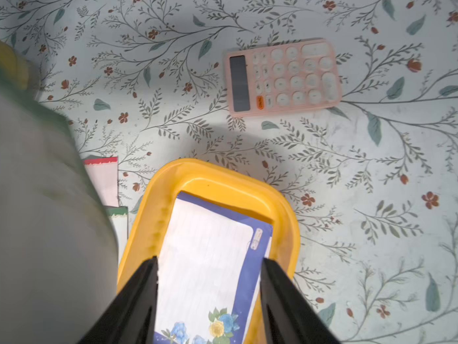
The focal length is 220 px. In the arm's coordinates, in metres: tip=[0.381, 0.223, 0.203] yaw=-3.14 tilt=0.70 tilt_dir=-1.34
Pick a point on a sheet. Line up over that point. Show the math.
Sheet: at (205, 255)
Going straight down, the gripper lands at: (241, 226)
Offset right in the picture ≈ -0.044 m
Offset up in the picture ≈ -0.033 m
Picture right, in the arm's axes = (cos(yaw), sin(yaw)) = (cos(-3.14), sin(-3.14)) = (-1.000, -0.002)
Picture up, in the arm's axes = (-sin(yaw), cos(yaw)) = (0.002, -1.000)
Move = offset right * picture right + offset up * picture up = -0.044 * (-1.000, -0.002) + (-0.033) * (0.002, -1.000) = (0.044, 0.033) m
New position = tip + move = (0.381, 0.223) + (0.044, 0.033) = (0.425, 0.256) m
Distance to move = sqrt(0.044^2 + 0.033^2) = 0.055 m
Lined up before moving (within 0.02 m)? 0.055 >= 0.02, so no
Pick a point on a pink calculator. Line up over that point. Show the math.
Pink calculator: at (283, 77)
Going straight down, the gripper lands at: (241, 226)
Offset right in the picture ≈ 0.057 m
Offset up in the picture ≈ 0.173 m
Picture right, in the arm's axes = (cos(yaw), sin(yaw)) = (cos(-3.14), sin(-3.14)) = (-1.000, -0.002)
Picture up, in the arm's axes = (-sin(yaw), cos(yaw)) = (0.002, -1.000)
Move = offset right * picture right + offset up * picture up = 0.057 * (-1.000, -0.002) + 0.173 * (0.002, -1.000) = (-0.057, -0.173) m
New position = tip + move = (0.381, 0.223) + (-0.057, -0.173) = (0.324, 0.050) m
Distance to move = sqrt((-0.057)^2 + (-0.173)^2) = 0.182 m
Lined up before moving (within 0.02 m)? 0.182 >= 0.02, so no
